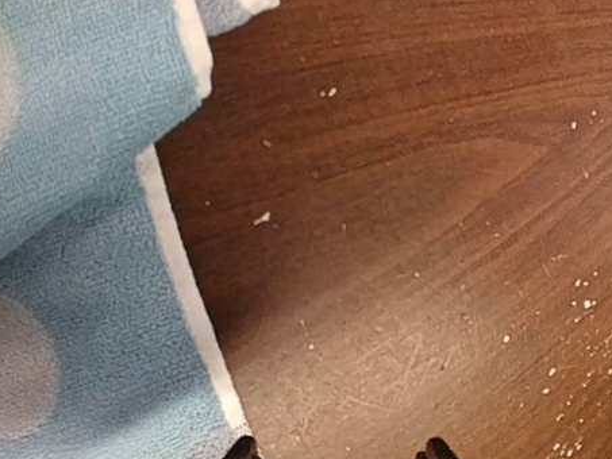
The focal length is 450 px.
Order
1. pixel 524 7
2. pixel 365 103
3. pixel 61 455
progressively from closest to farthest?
pixel 61 455 → pixel 365 103 → pixel 524 7

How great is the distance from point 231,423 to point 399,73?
13.3 centimetres

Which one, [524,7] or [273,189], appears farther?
[524,7]

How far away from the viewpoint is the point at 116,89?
0.332 feet

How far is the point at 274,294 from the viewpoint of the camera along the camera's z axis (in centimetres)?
14.2

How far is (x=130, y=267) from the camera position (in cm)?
12.4

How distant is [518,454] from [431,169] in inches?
5.72

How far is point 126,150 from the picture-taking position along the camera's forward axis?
0.108m

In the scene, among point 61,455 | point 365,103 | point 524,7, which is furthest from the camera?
point 524,7

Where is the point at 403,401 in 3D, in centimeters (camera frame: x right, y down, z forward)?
(3.6, 6.5, 16.0)

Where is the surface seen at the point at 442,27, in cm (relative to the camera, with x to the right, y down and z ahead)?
(5.3, -8.0, 16.3)

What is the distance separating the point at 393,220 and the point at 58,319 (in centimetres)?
11.3

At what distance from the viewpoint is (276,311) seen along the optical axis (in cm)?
14.2

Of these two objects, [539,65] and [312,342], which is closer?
[312,342]

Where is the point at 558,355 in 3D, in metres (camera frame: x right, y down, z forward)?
(0.122, 0.062, 0.192)

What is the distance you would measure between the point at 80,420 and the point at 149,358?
0.100 feet

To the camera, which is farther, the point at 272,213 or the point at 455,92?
the point at 455,92

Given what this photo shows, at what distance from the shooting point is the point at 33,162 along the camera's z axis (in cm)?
9.4

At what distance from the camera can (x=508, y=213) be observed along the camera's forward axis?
17.6cm

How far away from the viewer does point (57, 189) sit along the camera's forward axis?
101mm

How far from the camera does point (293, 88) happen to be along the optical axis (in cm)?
14.2

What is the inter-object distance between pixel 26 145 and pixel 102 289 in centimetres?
4.7

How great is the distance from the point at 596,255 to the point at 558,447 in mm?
105
